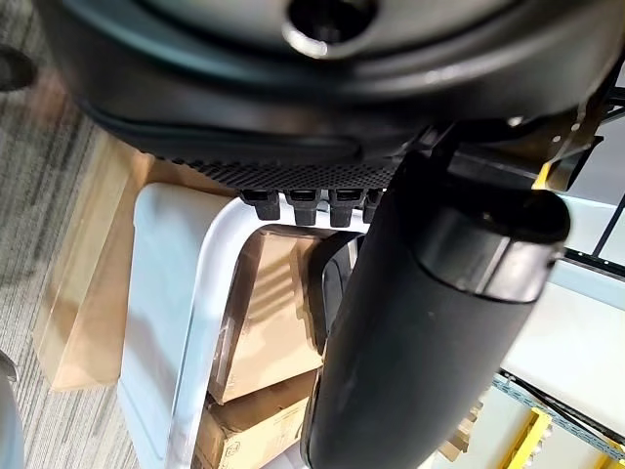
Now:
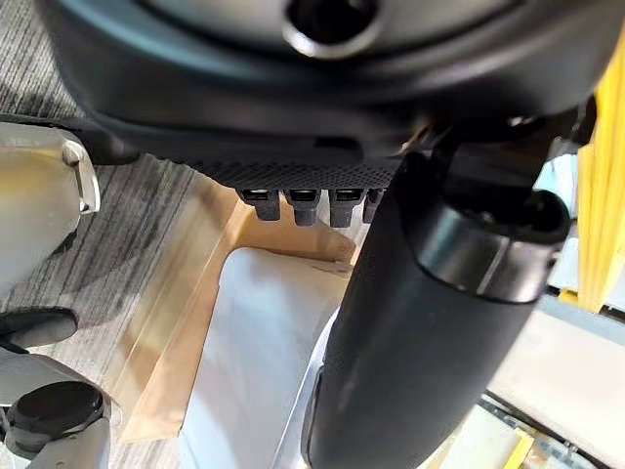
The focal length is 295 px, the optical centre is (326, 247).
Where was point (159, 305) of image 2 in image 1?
[76, 251]
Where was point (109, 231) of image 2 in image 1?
[11, 171]
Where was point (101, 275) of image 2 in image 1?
[9, 222]
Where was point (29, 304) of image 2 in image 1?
out of view
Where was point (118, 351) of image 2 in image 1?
[43, 304]
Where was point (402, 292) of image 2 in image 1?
on the gripper
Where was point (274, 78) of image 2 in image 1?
on the gripper
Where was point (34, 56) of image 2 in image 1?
out of view
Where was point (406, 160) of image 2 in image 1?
on the gripper
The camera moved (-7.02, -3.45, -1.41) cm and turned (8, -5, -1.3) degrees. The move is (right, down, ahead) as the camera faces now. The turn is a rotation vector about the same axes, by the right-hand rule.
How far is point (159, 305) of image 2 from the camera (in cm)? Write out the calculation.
Same point in image 1: (76, 251)
Lens distortion: small
Without the rotation = (76, 251) rotated by (-8, 5, 1.3) degrees = (115, 286)
Shift in x = 115 - 159 = -44 px
Pixels from centre = 115 - 326 = -211 px
Depth = (focal length * move right - pixels from centre * move ahead) / shift = (295 * (-7.02) - (-211) * (-1.41)) / (-44) = (-2070.9 - 297.51) / (-44) = -2368.41 / (-44) = 53.8 cm
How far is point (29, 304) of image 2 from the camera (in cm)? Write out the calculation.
Same point in image 1: out of view, so can't triangulate
Estimated depth: about 49.3 cm
